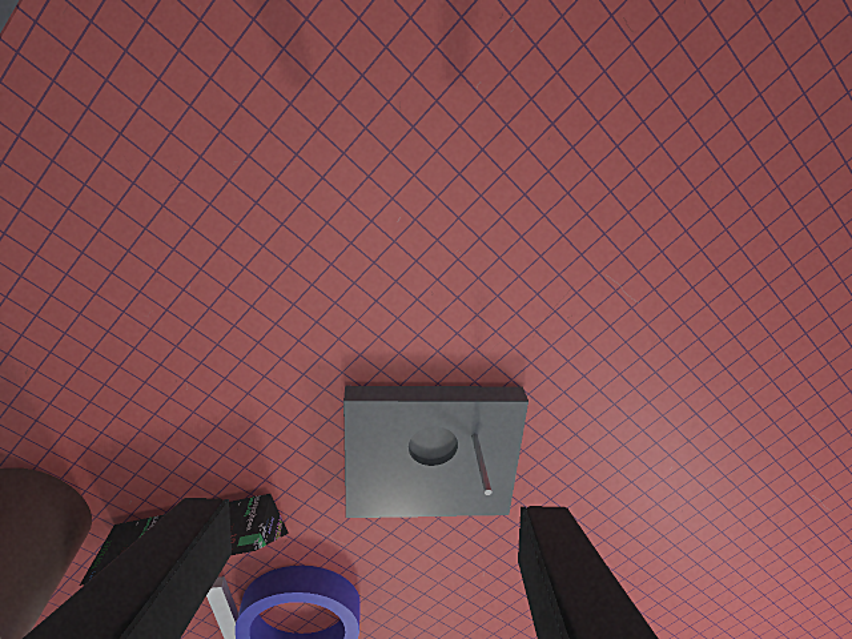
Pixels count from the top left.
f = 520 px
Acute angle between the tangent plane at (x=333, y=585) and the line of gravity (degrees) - 0°
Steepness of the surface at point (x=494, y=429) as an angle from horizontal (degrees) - 0°
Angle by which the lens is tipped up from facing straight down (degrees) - 27°
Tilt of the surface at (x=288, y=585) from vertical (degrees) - 0°
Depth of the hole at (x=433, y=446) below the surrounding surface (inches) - 0.3 inches
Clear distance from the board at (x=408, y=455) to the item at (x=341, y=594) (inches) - 3.0 inches
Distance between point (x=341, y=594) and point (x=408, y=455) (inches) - 5.9 inches
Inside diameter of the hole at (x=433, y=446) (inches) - 1.3 inches
